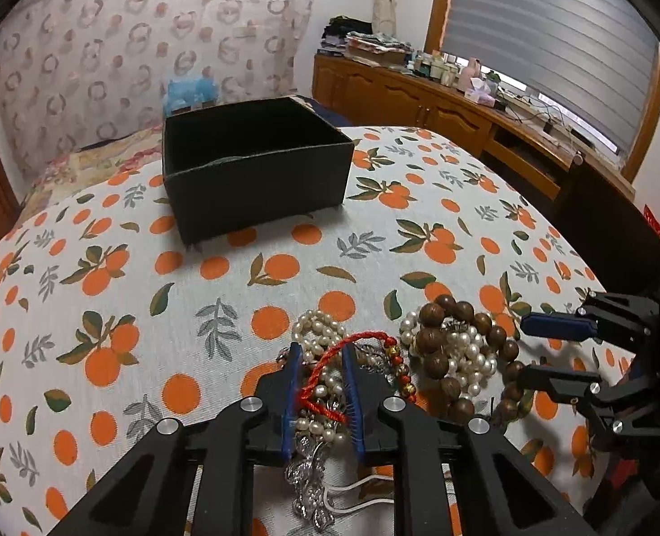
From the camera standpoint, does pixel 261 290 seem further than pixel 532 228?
No

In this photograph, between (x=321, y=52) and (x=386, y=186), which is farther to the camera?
(x=321, y=52)

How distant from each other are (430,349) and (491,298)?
0.089 meters

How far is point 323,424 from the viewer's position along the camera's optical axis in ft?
0.326

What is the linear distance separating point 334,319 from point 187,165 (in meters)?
0.210

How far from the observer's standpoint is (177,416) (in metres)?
0.103

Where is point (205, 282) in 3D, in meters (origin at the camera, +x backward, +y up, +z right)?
(-0.156, -0.008, -0.075)

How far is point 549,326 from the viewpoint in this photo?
0.138 m

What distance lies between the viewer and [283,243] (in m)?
0.185

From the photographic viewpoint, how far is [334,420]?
0.323 feet

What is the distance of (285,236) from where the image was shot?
190 millimetres

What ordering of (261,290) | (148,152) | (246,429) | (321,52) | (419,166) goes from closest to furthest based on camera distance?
(246,429) → (261,290) → (419,166) → (148,152) → (321,52)

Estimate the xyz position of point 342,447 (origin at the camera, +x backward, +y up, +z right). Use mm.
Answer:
(-107, -81, 6)

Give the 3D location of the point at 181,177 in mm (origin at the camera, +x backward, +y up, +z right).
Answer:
(-134, 52, -83)

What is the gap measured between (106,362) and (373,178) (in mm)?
263

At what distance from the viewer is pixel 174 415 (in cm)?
10.3

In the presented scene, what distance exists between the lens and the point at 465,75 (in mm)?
1131

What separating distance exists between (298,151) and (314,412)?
0.477 ft

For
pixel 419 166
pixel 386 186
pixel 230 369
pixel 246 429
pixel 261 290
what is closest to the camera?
pixel 246 429

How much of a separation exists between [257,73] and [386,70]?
93.0 centimetres

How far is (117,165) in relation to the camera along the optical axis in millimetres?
779

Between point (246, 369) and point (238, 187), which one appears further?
point (238, 187)

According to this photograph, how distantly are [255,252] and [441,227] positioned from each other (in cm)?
15.5
